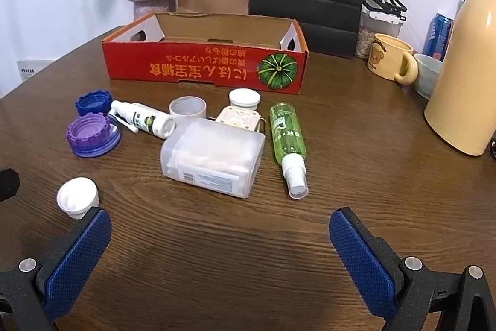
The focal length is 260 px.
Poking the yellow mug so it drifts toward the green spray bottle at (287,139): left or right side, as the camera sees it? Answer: right
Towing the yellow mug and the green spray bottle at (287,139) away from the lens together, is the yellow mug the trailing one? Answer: no
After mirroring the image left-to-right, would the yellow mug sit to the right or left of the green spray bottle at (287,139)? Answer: left
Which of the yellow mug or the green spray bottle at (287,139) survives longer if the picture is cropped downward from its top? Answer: the green spray bottle
